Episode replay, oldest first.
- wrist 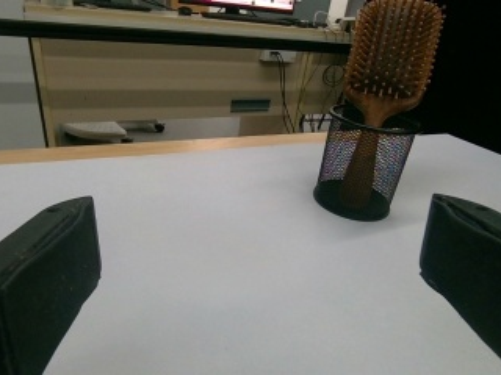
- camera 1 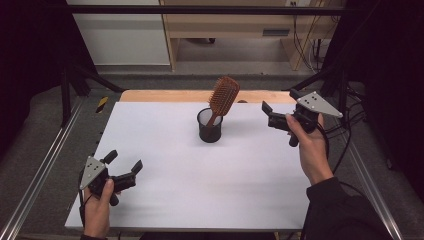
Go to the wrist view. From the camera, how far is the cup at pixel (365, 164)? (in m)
0.335

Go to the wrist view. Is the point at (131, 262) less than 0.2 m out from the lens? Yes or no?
No.

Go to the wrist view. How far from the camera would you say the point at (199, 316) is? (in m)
0.221

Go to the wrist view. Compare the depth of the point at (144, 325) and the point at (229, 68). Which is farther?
point at (229, 68)

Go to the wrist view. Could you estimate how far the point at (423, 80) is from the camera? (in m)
0.353

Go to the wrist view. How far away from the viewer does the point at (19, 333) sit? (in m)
0.056

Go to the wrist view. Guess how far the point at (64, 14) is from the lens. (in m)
1.101

